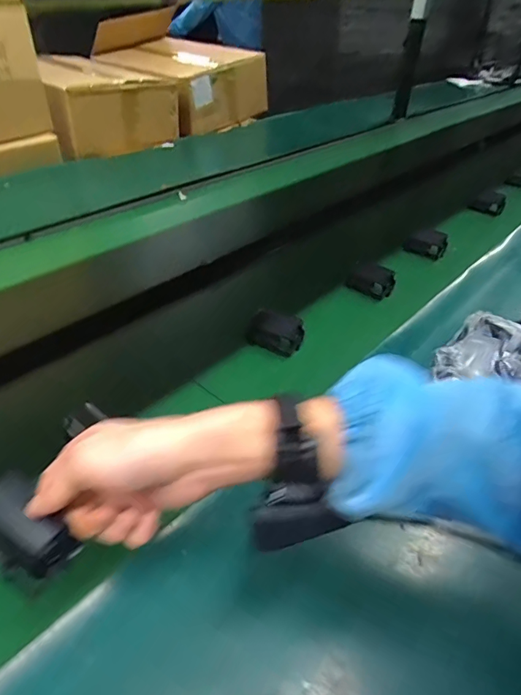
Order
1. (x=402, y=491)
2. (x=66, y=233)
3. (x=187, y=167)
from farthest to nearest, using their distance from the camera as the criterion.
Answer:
1. (x=187, y=167)
2. (x=66, y=233)
3. (x=402, y=491)

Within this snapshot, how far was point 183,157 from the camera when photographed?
1489 mm

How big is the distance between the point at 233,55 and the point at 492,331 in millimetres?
1767

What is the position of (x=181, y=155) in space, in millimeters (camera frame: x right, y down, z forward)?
(-254, -617, 1473)

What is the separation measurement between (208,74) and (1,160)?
77.2 centimetres

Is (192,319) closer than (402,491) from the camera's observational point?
No

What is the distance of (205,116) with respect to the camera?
1.659 meters

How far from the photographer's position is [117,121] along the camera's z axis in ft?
4.298

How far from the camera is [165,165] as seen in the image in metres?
1.399

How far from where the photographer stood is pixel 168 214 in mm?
1056

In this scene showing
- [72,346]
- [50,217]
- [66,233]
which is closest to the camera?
[72,346]

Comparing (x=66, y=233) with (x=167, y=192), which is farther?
(x=167, y=192)

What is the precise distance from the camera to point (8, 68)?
3.478 ft

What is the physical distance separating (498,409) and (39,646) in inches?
14.23

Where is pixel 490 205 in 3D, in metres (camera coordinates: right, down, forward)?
(0.520, -0.322, 1.034)

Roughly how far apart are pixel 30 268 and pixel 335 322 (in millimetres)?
594

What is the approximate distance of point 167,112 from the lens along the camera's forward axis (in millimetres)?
1384

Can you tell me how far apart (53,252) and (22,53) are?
53.8cm

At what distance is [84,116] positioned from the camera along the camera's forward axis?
4.130 ft

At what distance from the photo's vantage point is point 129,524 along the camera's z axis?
0.309 metres

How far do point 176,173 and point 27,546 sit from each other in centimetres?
132.6

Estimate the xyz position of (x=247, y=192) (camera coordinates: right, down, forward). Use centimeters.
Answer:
(-3.3, -40.8, 120.6)

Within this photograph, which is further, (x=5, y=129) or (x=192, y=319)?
(x=5, y=129)
